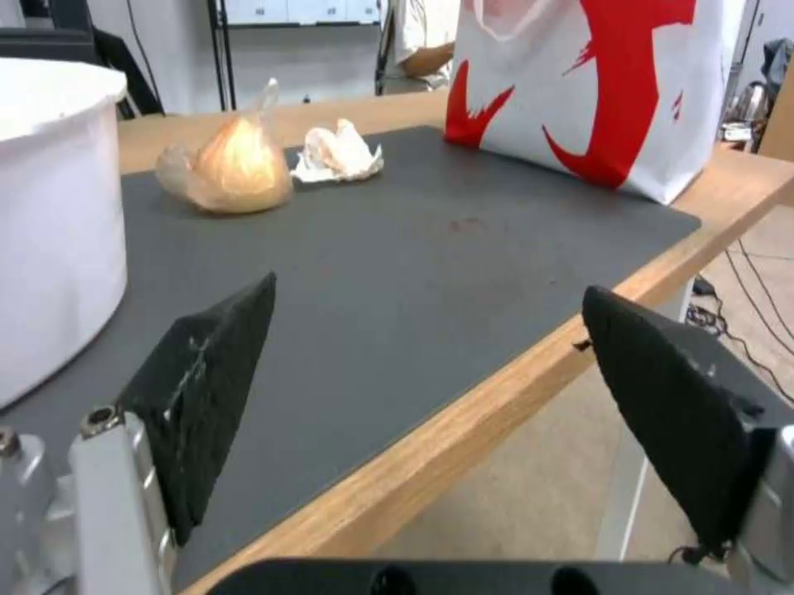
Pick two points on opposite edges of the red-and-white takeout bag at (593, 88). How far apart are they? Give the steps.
Actual size ≈ 29.8 cm
Endpoints: (453, 71), (721, 104)
Size in the image = √((721 − 453)² + (104 − 71)²) = 270 px
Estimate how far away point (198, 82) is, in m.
2.59
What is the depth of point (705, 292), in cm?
200.3
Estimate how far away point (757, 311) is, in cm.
190.8
